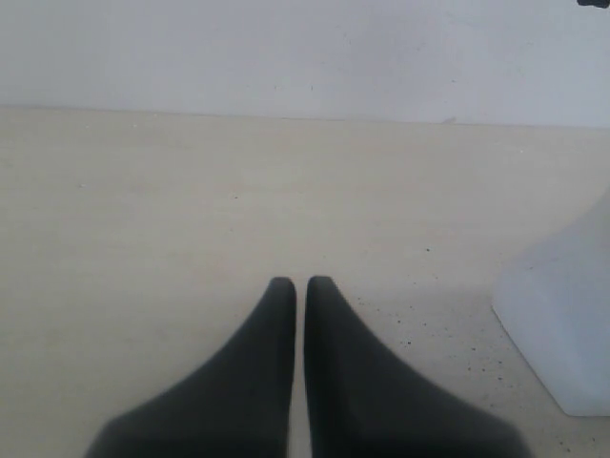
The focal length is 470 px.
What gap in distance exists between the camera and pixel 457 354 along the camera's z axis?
0.341m

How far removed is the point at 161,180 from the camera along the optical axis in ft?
1.677

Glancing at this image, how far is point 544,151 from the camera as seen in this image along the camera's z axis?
662 mm

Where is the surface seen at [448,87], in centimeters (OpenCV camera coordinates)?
(21.2, -17.5, 68.7)

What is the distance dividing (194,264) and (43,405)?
0.488 ft

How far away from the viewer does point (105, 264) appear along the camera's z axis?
39.2 centimetres

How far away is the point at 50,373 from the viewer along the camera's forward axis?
0.303 m

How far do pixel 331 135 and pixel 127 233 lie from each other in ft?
1.052

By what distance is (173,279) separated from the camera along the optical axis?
0.383 metres

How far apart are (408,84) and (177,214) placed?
395 mm

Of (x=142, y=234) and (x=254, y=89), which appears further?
(x=254, y=89)

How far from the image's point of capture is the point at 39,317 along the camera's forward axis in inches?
13.40

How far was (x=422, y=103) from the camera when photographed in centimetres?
69.9

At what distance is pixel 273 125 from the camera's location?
0.661 m

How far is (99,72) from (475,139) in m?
0.524

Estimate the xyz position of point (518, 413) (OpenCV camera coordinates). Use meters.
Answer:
(0.138, 0.132, 0.304)

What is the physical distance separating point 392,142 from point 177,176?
0.294 m

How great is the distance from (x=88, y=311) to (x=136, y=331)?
4.3 centimetres

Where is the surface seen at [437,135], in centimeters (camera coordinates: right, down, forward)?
(19.3, -10.2, 67.6)

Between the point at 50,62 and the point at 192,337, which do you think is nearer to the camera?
the point at 192,337
